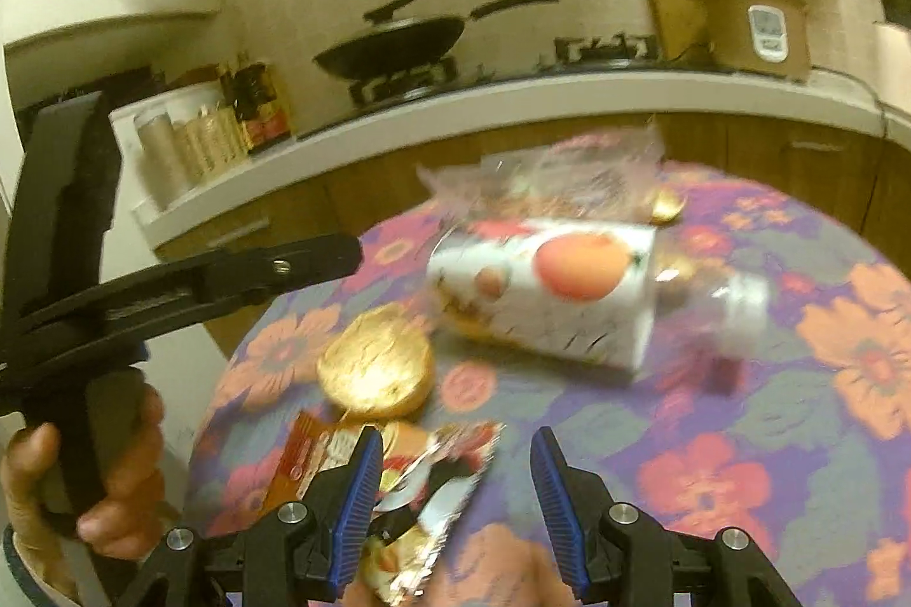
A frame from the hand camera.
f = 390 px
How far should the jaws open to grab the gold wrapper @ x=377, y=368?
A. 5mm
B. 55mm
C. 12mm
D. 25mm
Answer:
B
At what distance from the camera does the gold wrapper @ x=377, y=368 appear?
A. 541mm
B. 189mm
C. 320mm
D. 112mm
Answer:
B
